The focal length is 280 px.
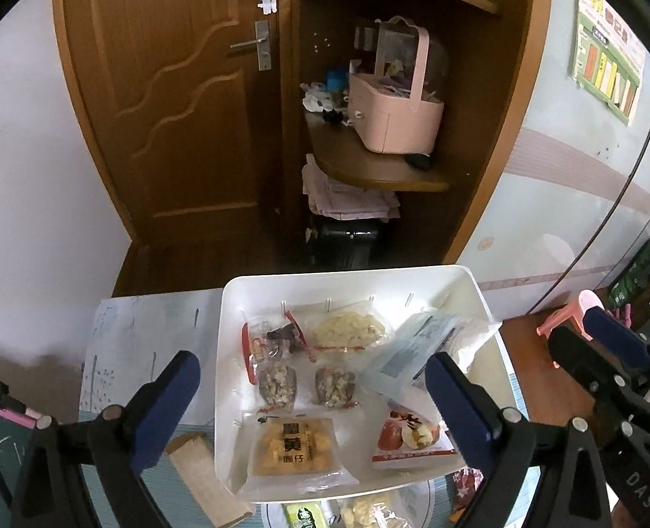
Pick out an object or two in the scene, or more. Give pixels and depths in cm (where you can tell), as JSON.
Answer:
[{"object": "apple-print packet", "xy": [411, 437], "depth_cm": 24.5}, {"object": "white tray", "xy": [456, 281], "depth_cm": 36.2}, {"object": "yellow packet", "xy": [294, 450], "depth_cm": 22.2}, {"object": "pink basket", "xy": [396, 118], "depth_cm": 54.1}, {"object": "pale blue-grey pouch", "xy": [407, 355], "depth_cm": 30.5}, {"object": "plate", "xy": [425, 510]}]

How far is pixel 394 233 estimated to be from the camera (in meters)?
0.94

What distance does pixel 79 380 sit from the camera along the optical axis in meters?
0.70

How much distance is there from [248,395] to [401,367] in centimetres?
18.7

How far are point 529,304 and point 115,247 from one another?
2.04 meters

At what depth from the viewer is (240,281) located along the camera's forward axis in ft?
1.04

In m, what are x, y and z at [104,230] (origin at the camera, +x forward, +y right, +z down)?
(0.996, -1.015, -0.171)

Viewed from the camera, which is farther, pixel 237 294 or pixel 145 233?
pixel 145 233

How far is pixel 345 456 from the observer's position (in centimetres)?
26.9

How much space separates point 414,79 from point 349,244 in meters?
0.56

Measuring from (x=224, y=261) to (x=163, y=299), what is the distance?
3.187 ft

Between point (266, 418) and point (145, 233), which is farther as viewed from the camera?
point (145, 233)

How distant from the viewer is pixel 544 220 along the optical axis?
62.3 centimetres

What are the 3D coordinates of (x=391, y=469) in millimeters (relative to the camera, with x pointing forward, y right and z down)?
(240, 77, 223)

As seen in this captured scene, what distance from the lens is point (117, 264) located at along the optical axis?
1.11m

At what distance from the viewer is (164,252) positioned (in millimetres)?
1339

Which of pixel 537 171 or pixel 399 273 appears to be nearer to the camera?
pixel 399 273

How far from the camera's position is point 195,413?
0.946ft
